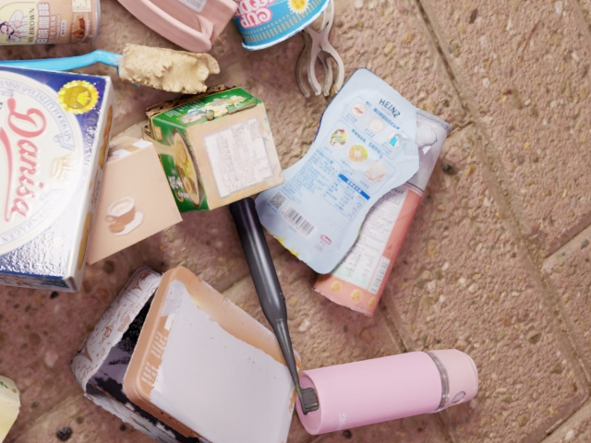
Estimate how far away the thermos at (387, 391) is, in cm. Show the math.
Opposite edges: (296, 409), (478, 374)
Real size across the line of sight: about 20.0 cm
Apparent size = sqrt((478 - 296)^2 + (409 - 374)^2) = 185 px
Focal length: about 850 px
Depth = focal length * real size / apparent size = 850 * 20.0 / 185 = 91.9 cm
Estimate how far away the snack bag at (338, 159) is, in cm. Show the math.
Opposite edges: (404, 97), (286, 249)
Real size across the line of sight: about 19.2 cm
Apparent size = sqrt((404 - 286)^2 + (249 - 97)^2) = 192 px
Depth = focal length * real size / apparent size = 850 * 19.2 / 192 = 85.0 cm
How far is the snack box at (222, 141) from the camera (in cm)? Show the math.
Opposite edges: (161, 164), (271, 130)
Real size across the line of sight: about 10.8 cm
Apparent size = sqrt((271 - 161)^2 + (164 - 130)^2) = 115 px
Depth = focal length * real size / apparent size = 850 * 10.8 / 115 = 79.8 cm
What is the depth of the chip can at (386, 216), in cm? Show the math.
Opposite edges: (436, 116), (341, 306)
Real size across the line of sight: about 22.2 cm
Apparent size = sqrt((436 - 341)^2 + (306 - 116)^2) = 212 px
Depth = focal length * real size / apparent size = 850 * 22.2 / 212 = 89.0 cm
